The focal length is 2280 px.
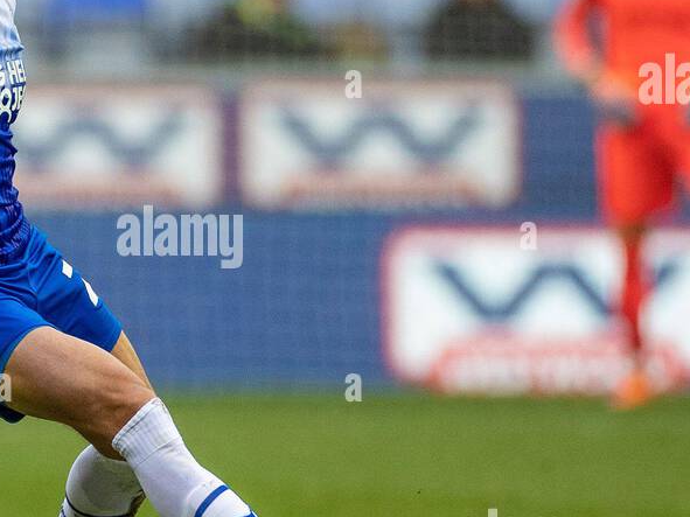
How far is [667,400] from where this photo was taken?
1384 centimetres

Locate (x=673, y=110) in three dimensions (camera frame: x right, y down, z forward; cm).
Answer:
(186, -84, 1317)

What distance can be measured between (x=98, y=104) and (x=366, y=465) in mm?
4543

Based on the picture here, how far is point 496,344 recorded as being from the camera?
14231 millimetres

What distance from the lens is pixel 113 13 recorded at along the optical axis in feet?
51.5

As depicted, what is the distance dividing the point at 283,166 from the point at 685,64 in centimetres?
260

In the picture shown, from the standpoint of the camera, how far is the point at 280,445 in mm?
11393

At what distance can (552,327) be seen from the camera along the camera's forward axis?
14218 millimetres

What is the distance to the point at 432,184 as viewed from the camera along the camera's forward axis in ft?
47.5

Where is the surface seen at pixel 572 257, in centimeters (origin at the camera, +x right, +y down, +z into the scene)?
(140, -1, 1422)

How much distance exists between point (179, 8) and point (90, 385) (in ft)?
34.4

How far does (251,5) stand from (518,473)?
562 centimetres

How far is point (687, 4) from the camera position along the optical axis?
13316 mm

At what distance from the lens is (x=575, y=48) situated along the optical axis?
13116 mm

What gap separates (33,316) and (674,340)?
30.8ft

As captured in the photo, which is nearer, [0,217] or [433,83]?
[0,217]

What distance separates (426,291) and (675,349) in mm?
1596

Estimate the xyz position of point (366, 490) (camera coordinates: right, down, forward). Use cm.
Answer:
(9, 96, 949)

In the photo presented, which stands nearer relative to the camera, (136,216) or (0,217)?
(0,217)

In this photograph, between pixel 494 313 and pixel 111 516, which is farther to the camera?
pixel 494 313

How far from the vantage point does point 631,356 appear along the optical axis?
13216mm
